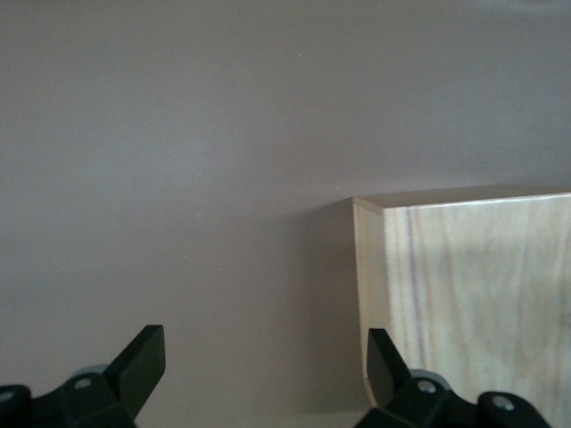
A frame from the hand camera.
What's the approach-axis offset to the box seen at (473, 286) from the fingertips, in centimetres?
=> ~24.3 cm
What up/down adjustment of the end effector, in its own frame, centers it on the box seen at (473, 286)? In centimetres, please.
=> Down by 4.1 cm
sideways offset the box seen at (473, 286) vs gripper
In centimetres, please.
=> Right by 23.0 cm
